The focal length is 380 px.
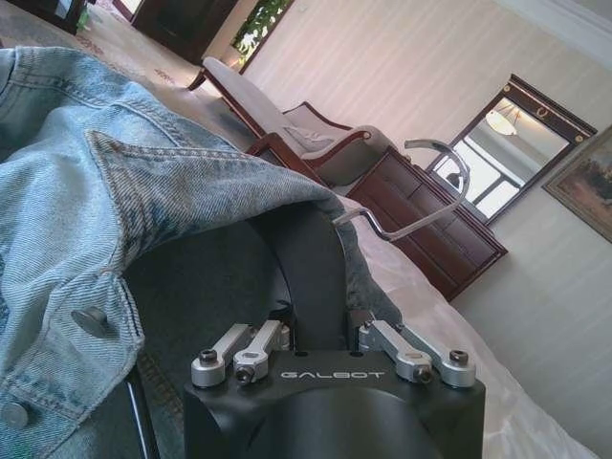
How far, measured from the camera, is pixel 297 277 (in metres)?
0.19

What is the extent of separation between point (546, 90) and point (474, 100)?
0.51 metres

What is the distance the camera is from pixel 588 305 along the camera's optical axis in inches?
107.14

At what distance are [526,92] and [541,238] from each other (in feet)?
3.77

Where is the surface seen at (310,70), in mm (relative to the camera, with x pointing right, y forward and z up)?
(94, 3892, 1684)

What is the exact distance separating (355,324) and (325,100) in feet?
12.76

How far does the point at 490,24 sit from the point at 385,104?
1.04 m

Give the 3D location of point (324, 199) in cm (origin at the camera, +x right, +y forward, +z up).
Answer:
(1.3, 21.3, 1.8)

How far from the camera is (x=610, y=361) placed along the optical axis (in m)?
2.65

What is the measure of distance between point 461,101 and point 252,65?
232.9 cm

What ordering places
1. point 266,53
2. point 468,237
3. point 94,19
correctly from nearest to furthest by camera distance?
point 468,237
point 94,19
point 266,53

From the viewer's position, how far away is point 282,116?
3745 millimetres

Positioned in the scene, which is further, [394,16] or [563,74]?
[394,16]

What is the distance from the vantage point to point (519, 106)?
115.17 inches

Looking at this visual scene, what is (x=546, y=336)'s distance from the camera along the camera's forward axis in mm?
2838

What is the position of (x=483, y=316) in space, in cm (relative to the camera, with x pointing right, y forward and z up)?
(149.6, 305.3, -69.6)

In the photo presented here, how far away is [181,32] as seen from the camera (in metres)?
4.38

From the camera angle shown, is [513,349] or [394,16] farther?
[394,16]

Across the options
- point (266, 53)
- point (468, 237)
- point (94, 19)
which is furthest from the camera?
point (266, 53)

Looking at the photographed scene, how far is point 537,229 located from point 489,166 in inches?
24.45

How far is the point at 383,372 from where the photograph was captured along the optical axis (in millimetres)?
119

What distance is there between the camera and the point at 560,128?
2.80 m
